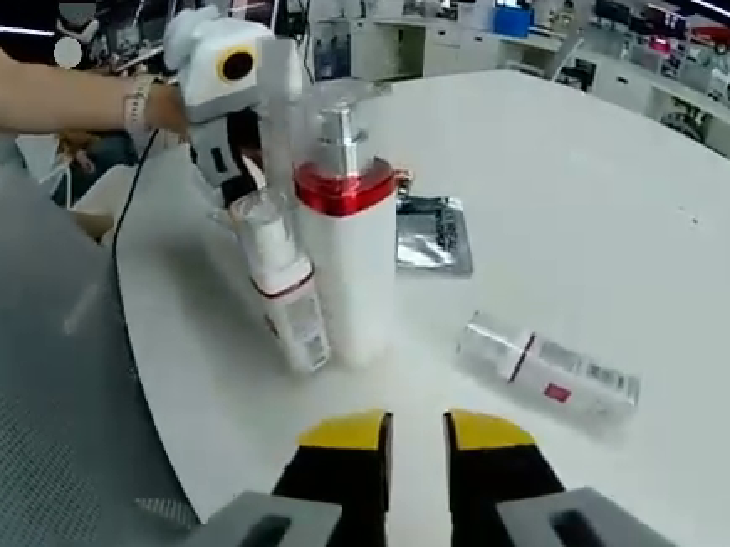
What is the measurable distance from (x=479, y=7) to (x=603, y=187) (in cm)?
283.2

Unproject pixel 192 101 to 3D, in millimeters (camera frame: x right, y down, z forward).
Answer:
(-124, -114, 203)

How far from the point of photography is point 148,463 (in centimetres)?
17.7

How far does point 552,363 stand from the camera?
0.18 m

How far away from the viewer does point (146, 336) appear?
0.25 meters

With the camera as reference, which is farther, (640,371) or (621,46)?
(621,46)

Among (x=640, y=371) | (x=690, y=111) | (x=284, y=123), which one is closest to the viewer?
(x=284, y=123)

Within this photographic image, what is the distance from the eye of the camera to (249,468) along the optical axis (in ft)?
0.58

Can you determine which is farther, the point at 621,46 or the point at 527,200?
the point at 621,46

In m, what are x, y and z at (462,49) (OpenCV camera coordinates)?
(0.714, -1.780, 2.321)

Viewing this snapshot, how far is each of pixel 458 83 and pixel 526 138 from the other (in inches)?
15.00

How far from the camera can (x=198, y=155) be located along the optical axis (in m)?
0.22

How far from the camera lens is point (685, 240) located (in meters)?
0.29

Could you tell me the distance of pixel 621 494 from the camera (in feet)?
0.45

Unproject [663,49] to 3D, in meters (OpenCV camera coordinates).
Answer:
(3.550, -2.774, 2.485)

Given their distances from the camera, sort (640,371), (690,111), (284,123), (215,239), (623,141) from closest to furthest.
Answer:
1. (284,123)
2. (640,371)
3. (215,239)
4. (623,141)
5. (690,111)

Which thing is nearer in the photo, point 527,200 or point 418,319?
point 418,319

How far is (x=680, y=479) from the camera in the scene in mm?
128

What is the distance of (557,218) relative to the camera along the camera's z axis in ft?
1.09

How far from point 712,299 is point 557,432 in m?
0.25

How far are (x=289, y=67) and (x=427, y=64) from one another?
3124 mm

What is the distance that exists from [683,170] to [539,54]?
2.35 m

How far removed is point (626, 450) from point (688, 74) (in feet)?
15.90
